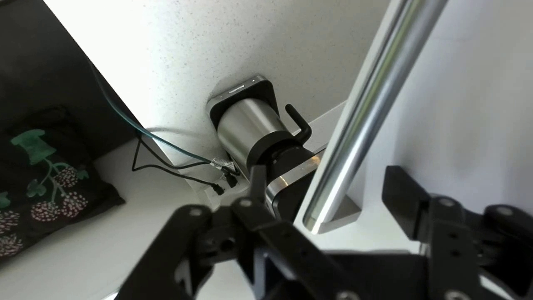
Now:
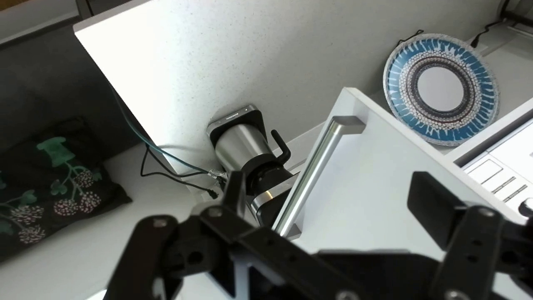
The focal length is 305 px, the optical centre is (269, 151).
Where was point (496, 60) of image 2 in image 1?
out of view
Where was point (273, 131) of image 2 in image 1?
[288, 105]
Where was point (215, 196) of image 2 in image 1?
[220, 191]
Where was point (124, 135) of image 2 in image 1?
[116, 128]
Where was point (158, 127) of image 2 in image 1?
[145, 103]
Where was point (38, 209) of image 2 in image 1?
[12, 215]
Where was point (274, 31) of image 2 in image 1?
out of view
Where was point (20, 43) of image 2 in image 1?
out of view
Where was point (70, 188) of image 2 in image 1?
[50, 188]
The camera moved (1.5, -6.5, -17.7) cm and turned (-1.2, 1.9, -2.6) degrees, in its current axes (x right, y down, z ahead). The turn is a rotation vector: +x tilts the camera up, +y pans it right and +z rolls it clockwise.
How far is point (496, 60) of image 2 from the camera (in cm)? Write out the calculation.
Match in image 1: out of view, so can't triangulate
Depth: about 123.9 cm
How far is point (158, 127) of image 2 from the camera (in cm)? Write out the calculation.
Match in image 1: (145, 103)
Lens distortion: small
Without the rotation = (145, 103) rotated by (1.2, -1.9, 2.6) degrees = (135, 90)
Shift in y = 90 - 127 = -37 px
Pixels from centre = 90 - 151 = -61 px
Depth = (focal length * move down - pixels from centre * move ahead) / shift = (305 * (-6.5) - (-61) * (-17.7)) / (-37) = (-1982.5 - 1079.7) / (-37) = -3062.2 / (-37) = 82.8 cm
